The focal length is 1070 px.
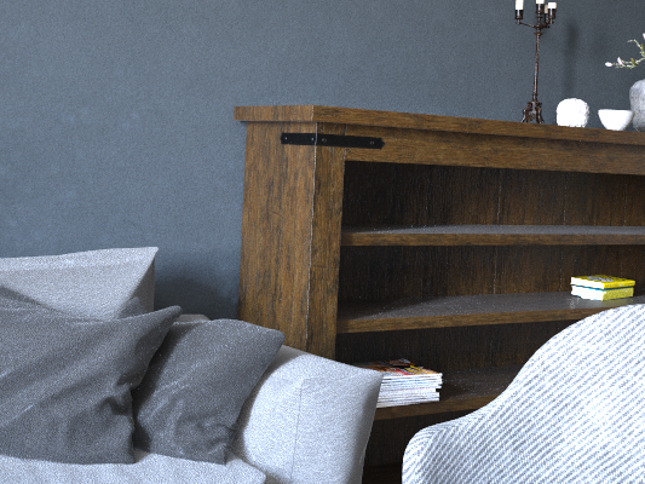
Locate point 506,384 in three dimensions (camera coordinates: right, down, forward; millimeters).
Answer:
(568, 439, 3298)

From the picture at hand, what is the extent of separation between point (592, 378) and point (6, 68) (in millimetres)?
1662

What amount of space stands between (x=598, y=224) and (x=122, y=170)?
68.2 inches

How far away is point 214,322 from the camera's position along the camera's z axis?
2.41 meters

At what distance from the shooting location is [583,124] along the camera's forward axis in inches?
133

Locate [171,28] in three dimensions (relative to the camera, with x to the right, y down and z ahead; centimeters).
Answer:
(-41, -58, 295)

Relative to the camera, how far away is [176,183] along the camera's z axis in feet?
9.84

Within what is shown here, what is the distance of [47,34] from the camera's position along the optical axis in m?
2.79

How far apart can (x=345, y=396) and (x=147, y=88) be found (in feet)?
3.67

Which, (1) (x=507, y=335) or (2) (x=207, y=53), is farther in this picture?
(1) (x=507, y=335)

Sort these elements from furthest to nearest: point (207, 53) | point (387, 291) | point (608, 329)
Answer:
point (387, 291) > point (207, 53) > point (608, 329)

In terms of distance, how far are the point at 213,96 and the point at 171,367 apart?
0.98 meters

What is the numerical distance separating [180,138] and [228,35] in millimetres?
322

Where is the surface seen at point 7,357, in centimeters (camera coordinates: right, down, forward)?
(-62, 23, 220)

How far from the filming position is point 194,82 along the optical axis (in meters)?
3.00

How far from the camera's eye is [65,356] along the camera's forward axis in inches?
86.6

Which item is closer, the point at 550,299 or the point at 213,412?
the point at 213,412

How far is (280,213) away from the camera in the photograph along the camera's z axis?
9.47ft

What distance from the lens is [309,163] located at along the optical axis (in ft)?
9.02

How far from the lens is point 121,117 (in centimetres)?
290

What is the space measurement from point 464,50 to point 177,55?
99cm

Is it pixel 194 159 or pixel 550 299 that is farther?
pixel 550 299

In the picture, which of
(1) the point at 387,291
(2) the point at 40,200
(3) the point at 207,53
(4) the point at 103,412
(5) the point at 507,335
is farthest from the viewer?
(5) the point at 507,335
